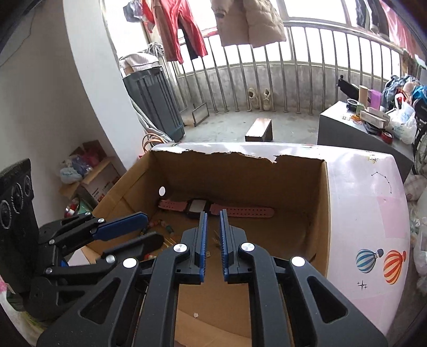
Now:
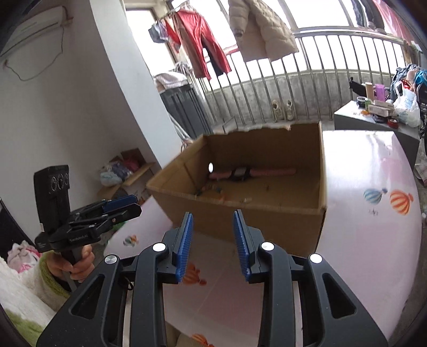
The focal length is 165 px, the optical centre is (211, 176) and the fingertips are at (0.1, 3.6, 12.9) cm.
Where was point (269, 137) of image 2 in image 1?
[241, 165]
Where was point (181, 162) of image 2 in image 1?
[119, 195]
